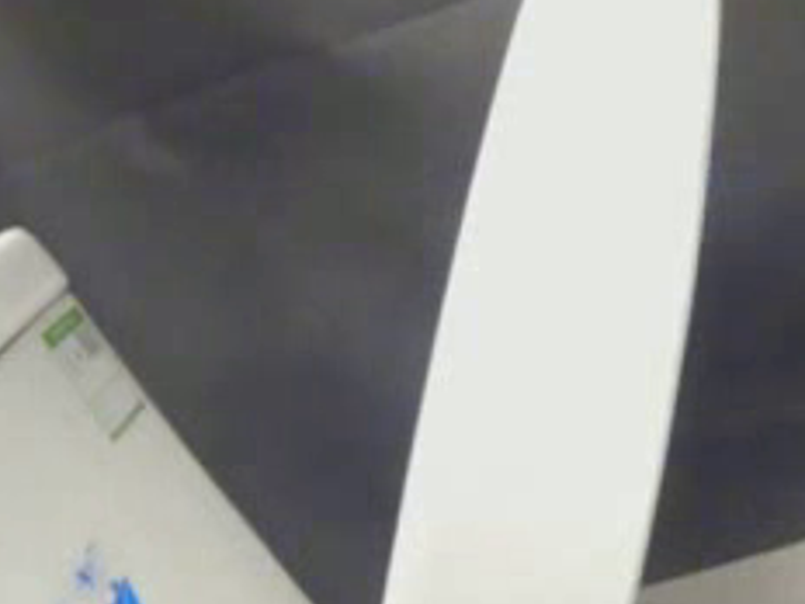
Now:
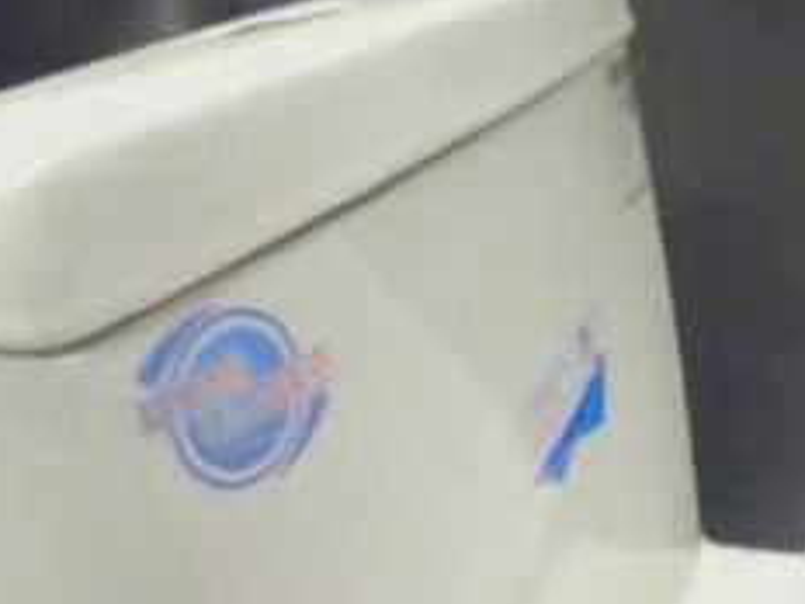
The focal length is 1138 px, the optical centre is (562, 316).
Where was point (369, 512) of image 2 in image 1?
out of view
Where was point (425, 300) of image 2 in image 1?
out of view
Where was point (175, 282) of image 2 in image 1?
out of view
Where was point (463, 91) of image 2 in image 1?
out of view
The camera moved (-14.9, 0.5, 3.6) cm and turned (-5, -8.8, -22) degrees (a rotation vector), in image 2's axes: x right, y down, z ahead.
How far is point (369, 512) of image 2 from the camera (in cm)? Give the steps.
In image 1: out of view, so can't triangulate
Depth ≈ 27.7 cm
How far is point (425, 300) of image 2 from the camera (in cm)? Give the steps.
In image 1: out of view, so can't triangulate
Depth ≈ 29.8 cm
